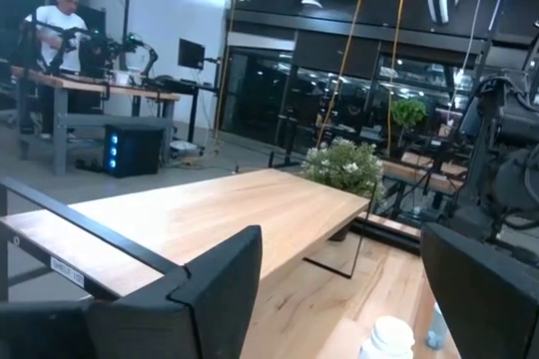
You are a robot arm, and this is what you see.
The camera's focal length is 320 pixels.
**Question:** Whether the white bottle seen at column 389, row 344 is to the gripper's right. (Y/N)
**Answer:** Y

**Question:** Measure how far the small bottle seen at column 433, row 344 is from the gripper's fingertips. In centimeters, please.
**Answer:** About 41.2 centimeters straight-line.

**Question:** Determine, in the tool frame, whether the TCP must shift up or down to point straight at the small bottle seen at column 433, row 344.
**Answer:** In the end effector's frame, pointing straight at the small bottle seen at column 433, row 344 requires the gripper to move down.

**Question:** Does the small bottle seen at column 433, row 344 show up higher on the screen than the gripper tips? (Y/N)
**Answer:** N.

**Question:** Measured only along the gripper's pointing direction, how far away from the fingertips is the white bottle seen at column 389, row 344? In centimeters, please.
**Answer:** It's 14.0 centimeters.

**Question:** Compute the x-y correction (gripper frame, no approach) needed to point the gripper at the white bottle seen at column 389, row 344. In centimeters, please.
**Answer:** It's 6.4 centimeters to the right and 19.5 centimeters down in the gripper's frame.

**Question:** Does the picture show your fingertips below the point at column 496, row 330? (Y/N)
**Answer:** N.

